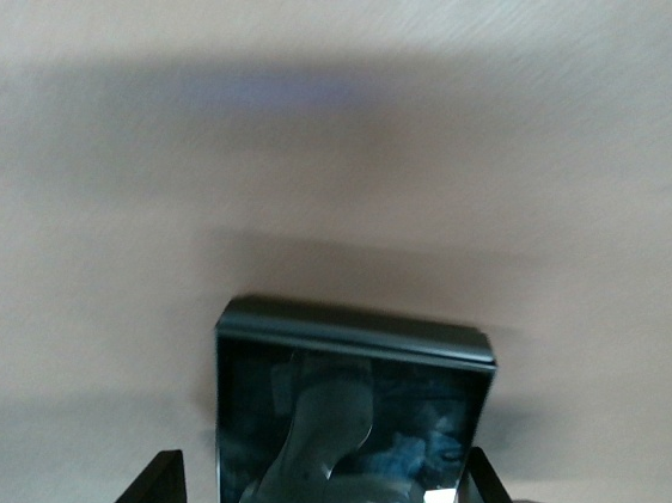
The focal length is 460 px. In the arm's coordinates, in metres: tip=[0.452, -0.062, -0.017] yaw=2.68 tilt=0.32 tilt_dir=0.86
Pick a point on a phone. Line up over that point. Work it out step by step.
Phone: at (352, 440)
Where the gripper would land: (321, 456)
Gap right in the image ≈ 0.014 m
Gap up in the image ≈ 0.035 m
Image right, in the arm's axes = (cos(yaw), sin(yaw)) = (cos(2.68), sin(2.68)) = (-0.895, 0.445)
Image up, in the arm's axes = (-sin(yaw), cos(yaw)) = (-0.445, -0.895)
Move = gap right × image right + gap up × image up = 0.014 × (-0.895, 0.445) + 0.035 × (-0.445, -0.895) = (-0.028, -0.025) m
Target = tip + move = (0.452, -0.062) + (-0.028, -0.025) = (0.424, -0.087) m
Distance to move = √((-0.028)² + (-0.025)²) = 0.038 m
Already lined up (within 0.02 m)? 0.038 ≥ 0.02, so no
